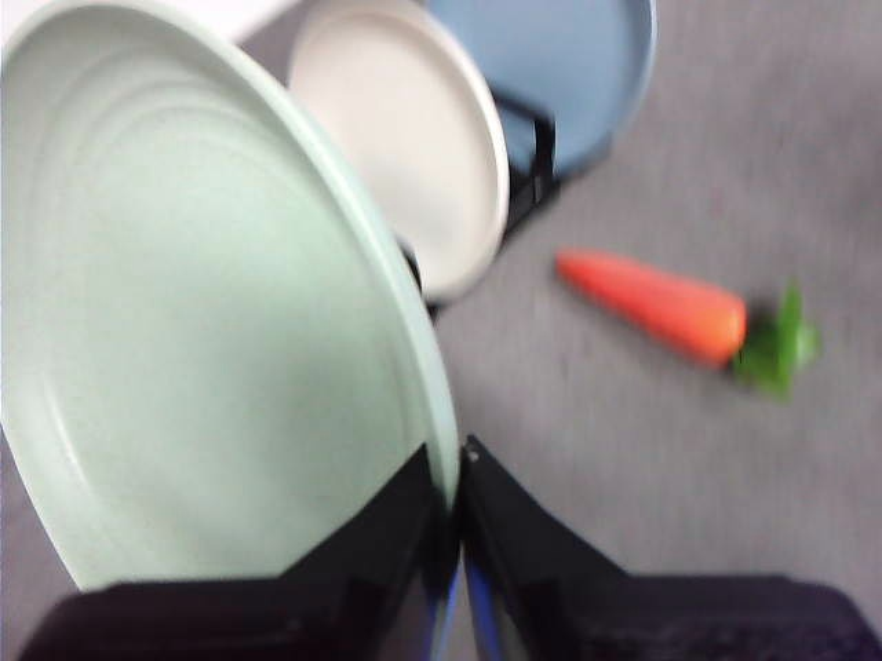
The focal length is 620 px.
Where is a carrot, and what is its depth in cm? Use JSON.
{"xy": [693, 316], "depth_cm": 40.1}
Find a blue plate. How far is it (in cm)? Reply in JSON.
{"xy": [573, 58], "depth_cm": 45.2}
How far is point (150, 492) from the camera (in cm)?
21.2
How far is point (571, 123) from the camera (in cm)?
47.1
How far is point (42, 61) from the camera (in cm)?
16.7
